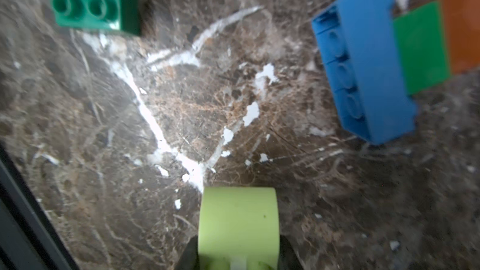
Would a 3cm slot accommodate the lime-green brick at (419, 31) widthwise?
yes
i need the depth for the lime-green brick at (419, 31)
around 8.5cm
